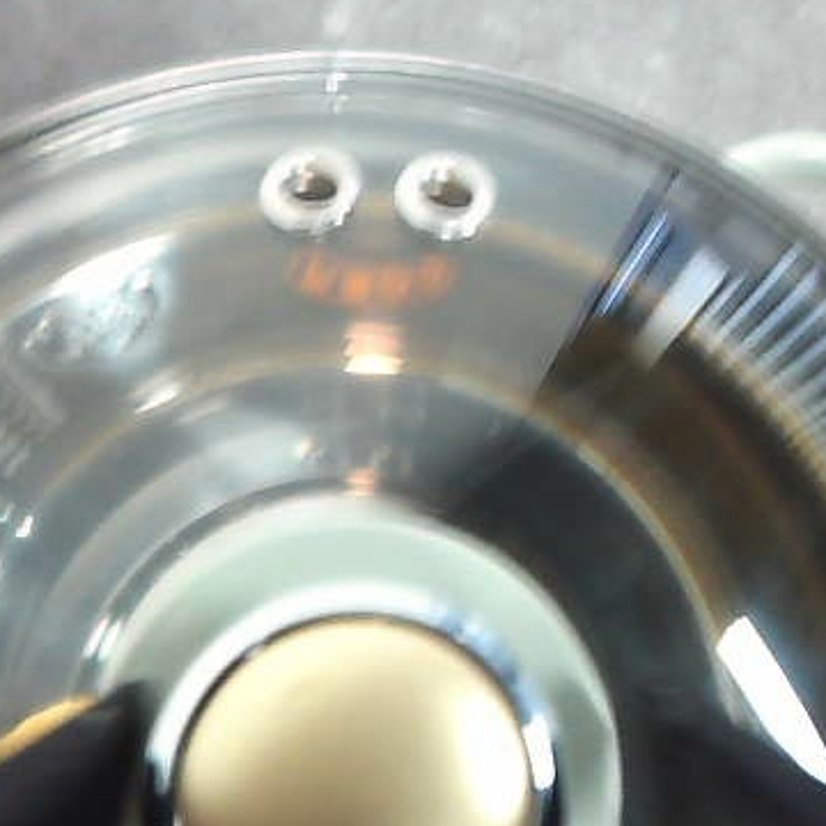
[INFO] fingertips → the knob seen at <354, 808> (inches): 1
